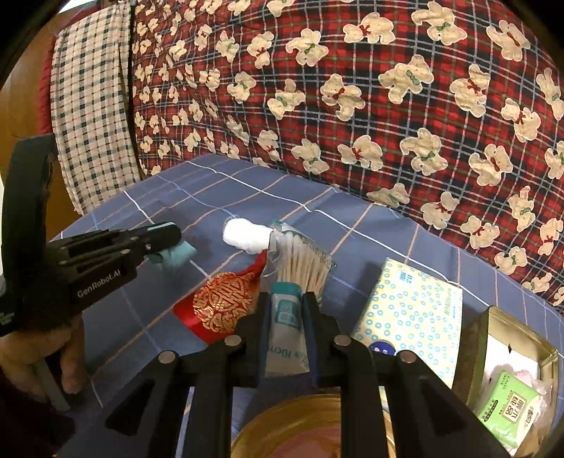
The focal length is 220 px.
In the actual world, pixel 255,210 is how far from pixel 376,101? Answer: ~0.248 m
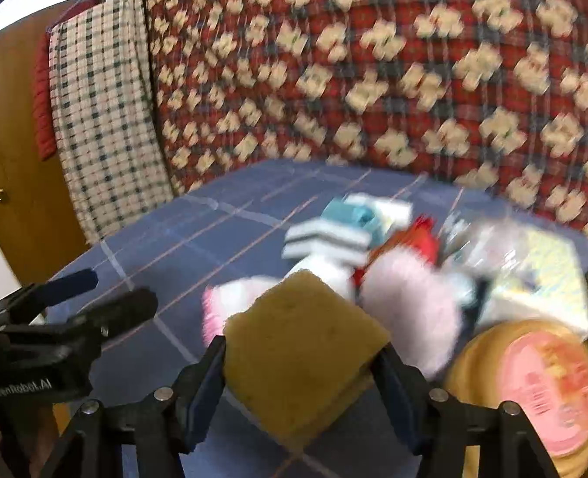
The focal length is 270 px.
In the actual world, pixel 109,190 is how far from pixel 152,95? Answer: ~0.379 m
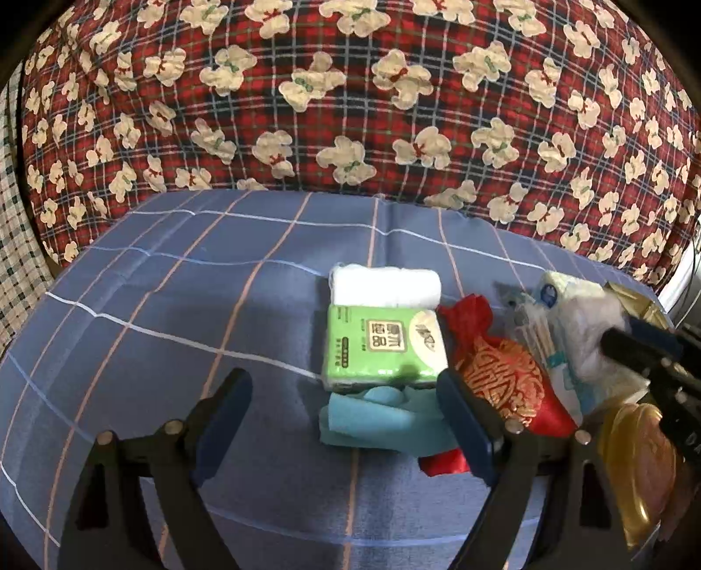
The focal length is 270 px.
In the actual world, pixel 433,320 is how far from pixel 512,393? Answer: ~0.068 m
